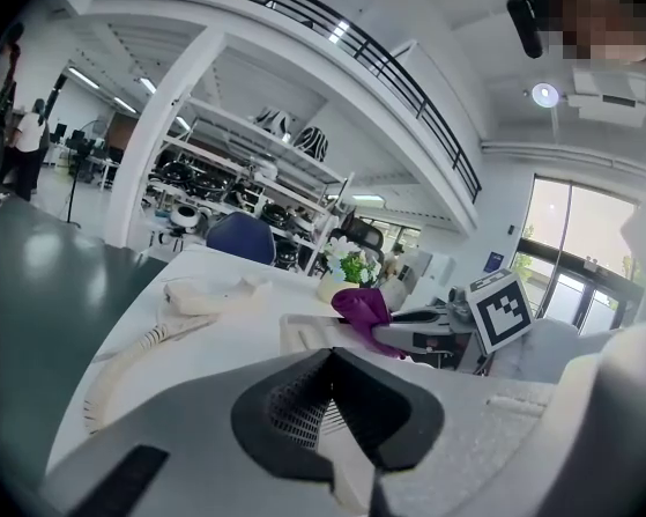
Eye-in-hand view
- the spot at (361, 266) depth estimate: 0.481 metres.
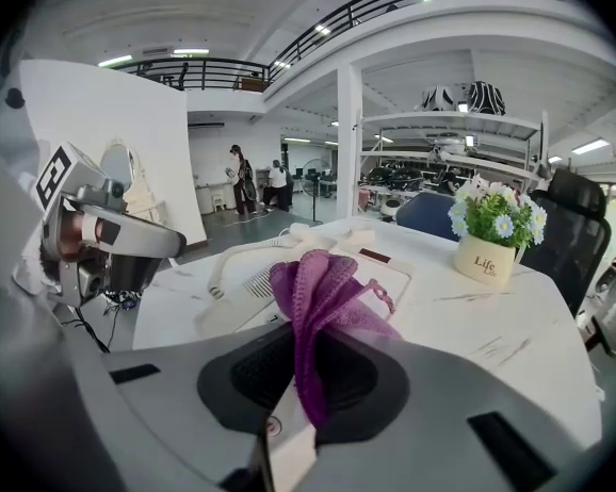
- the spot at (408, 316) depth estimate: 0.181 metres.
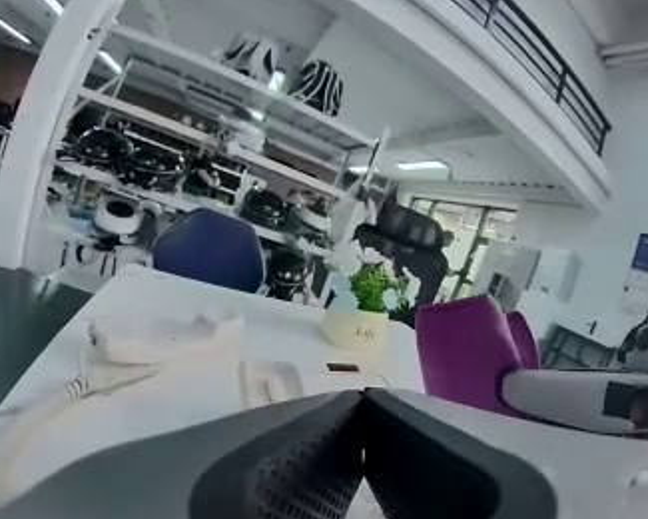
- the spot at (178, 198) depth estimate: 1.791 metres.
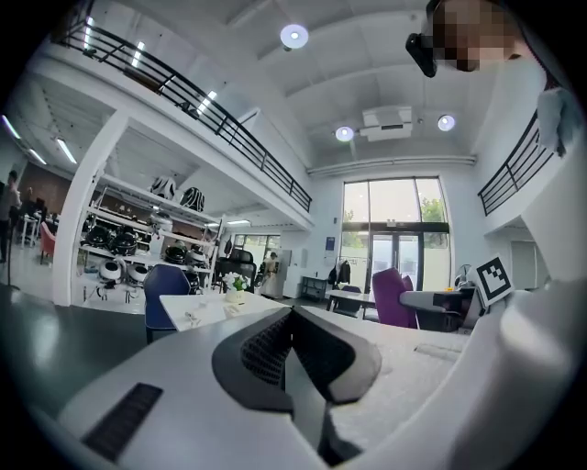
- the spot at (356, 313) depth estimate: 2.059 metres.
